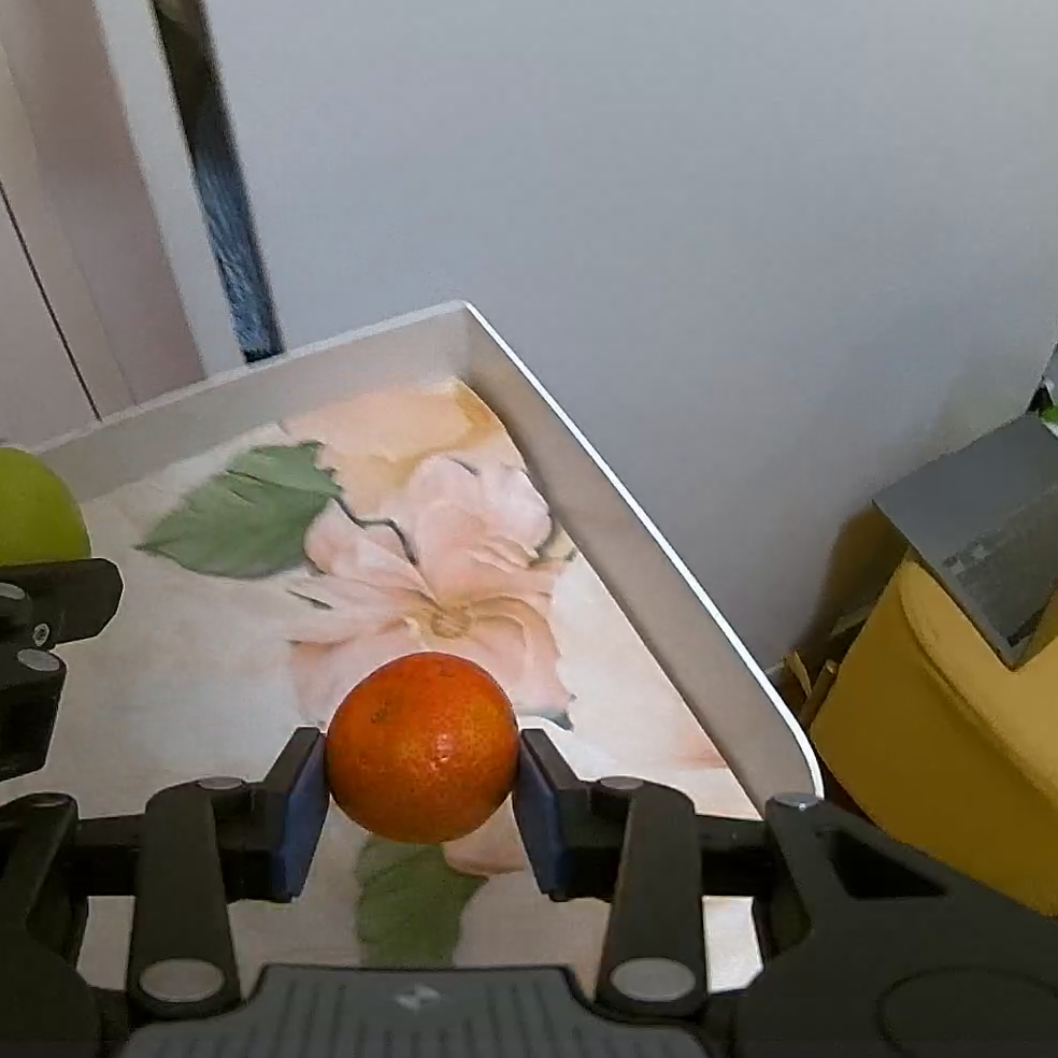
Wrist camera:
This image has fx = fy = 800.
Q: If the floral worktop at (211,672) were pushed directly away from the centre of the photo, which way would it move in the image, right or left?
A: left
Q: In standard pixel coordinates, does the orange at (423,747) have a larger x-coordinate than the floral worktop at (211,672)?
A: yes
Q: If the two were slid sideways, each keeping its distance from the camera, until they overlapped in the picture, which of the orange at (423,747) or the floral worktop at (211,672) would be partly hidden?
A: the floral worktop
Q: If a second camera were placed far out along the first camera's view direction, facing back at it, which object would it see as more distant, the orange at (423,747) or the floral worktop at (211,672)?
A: the orange
